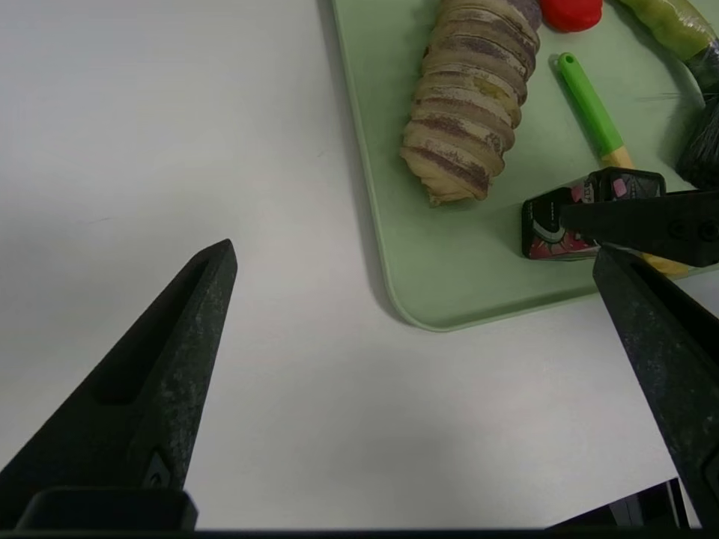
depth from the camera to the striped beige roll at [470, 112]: 26.9cm
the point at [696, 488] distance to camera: 8.4cm
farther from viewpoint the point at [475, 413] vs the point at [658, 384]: the point at [475, 413]
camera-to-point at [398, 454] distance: 28.5cm
